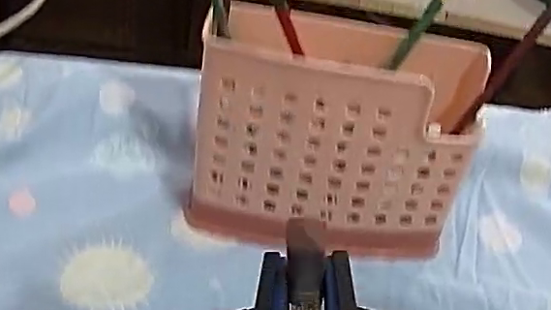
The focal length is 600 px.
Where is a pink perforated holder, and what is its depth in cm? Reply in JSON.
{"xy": [328, 138], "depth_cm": 36.5}
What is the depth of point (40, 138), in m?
0.43
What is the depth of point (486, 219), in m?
0.47
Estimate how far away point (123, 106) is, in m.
0.47
